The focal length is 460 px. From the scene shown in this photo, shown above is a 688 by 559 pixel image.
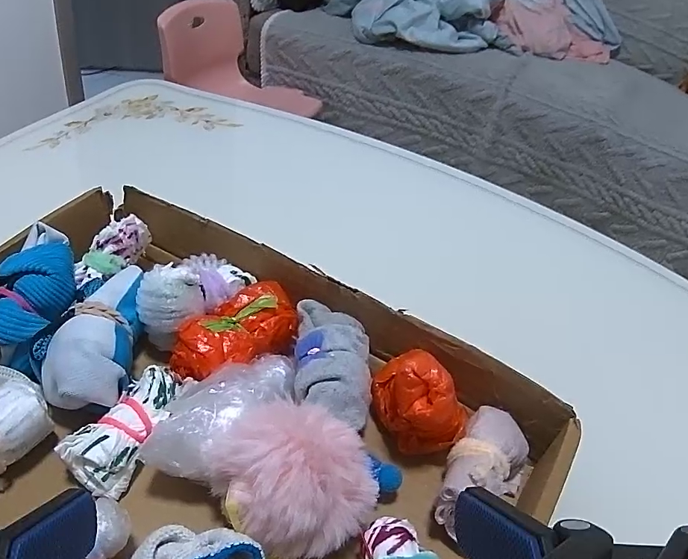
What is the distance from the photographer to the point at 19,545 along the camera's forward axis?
0.218 ft

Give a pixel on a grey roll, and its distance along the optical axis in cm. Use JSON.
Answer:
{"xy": [332, 356], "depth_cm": 17.4}

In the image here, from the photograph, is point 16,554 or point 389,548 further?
point 389,548

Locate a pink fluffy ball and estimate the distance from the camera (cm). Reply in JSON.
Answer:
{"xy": [295, 475], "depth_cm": 13.4}

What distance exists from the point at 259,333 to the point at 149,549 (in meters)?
0.10

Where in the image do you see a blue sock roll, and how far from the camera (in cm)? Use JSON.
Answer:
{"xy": [29, 303], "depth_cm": 16.5}

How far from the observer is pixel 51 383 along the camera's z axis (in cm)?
15.4

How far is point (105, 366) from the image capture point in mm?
163

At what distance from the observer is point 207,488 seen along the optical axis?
0.477ft

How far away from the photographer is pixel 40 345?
16.2cm

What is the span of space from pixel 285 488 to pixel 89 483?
0.08m

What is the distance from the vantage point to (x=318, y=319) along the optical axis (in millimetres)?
188

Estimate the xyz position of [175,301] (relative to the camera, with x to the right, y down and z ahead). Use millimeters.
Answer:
(-71, 8, 187)

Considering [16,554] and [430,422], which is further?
[430,422]

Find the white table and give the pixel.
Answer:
(504, 214)

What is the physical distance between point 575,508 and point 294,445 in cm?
12.3

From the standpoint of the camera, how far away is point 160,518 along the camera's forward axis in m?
0.14

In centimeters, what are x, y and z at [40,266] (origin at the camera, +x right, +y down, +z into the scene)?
(-13.1, -1.1, 17.1)

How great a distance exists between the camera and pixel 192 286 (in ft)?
0.63

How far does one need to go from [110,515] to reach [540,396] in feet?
0.53

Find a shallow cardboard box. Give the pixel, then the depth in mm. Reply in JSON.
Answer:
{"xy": [564, 431], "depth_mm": 151}
